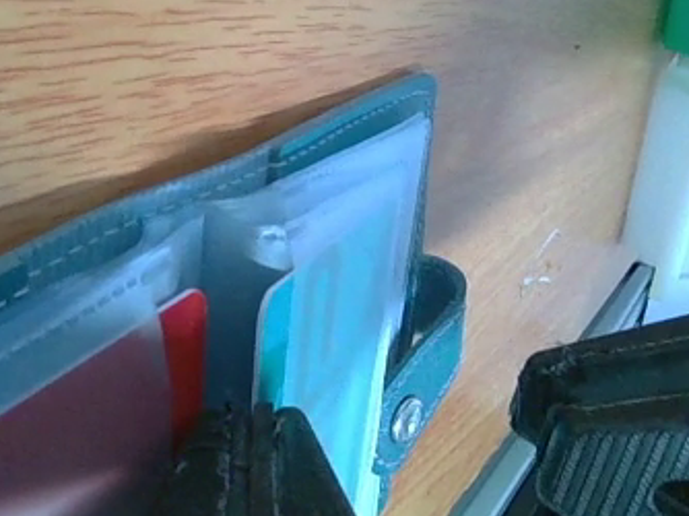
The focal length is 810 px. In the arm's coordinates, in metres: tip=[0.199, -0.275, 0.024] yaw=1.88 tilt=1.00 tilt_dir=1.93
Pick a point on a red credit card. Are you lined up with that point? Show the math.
Red credit card: pixel (182, 335)
Where the gripper would land if lowered vertically: (138, 400)
Offset right in the picture ≈ -0.005 m (measured parallel to the ground, though from here the point appears right of the landing spot)
Offset up in the picture ≈ 0.017 m
Picture right, in the arm's axes = (cos(yaw), sin(yaw)) = (cos(1.88), sin(1.88)) = (-0.304, 0.953)
Picture up, in the arm's axes = (-sin(yaw), cos(yaw)) = (-0.953, -0.304)
Move = offset right × picture right + offset up × picture up = -0.005 × (-0.304, 0.953) + 0.017 × (-0.953, -0.304) = (-0.015, -0.010) m
Goal = tip + move = (0.199, -0.275) + (-0.015, -0.010) = (0.184, -0.285) m
Distance to move = √((-0.015)² + (-0.010)²) = 0.018 m
Lined up (within 0.02 m)? 0.018 < 0.02, so yes
